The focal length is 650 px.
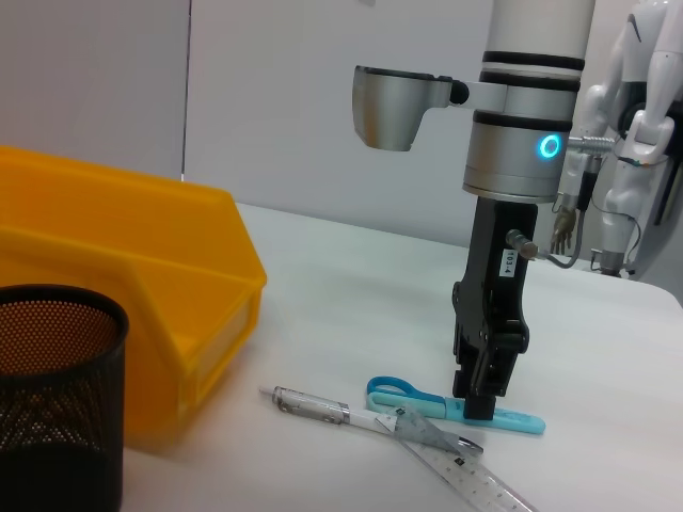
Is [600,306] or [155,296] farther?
[600,306]

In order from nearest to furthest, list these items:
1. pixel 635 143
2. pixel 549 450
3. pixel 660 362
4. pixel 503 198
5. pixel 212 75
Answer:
pixel 503 198 → pixel 549 450 → pixel 660 362 → pixel 212 75 → pixel 635 143

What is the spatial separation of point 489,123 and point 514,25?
2.01 inches

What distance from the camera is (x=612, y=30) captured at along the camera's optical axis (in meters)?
2.027

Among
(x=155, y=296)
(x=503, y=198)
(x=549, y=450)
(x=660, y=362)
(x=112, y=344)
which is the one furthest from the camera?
(x=660, y=362)

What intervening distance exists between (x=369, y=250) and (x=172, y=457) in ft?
1.304

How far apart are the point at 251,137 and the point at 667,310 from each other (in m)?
0.504

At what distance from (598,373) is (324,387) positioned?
235mm

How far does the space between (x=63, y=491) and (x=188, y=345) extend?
0.195 meters

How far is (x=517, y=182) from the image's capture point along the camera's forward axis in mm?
356

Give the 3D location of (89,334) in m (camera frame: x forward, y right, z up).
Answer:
(0.330, -0.123, -0.039)

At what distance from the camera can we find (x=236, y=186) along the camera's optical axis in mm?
818

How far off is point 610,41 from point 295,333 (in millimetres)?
1898

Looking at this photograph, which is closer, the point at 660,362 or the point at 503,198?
the point at 503,198

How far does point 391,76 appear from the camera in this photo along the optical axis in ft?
1.097

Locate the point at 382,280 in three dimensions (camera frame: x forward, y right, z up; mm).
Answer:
(658, 49, -22)

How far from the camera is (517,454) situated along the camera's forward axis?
0.421 meters

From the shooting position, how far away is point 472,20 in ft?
2.334

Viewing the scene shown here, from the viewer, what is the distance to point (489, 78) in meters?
0.354

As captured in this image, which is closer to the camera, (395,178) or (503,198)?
(503,198)

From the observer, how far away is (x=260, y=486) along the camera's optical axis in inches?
14.31

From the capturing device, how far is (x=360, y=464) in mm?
392

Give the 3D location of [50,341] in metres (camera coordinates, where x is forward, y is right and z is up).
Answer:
(0.334, -0.144, -0.043)
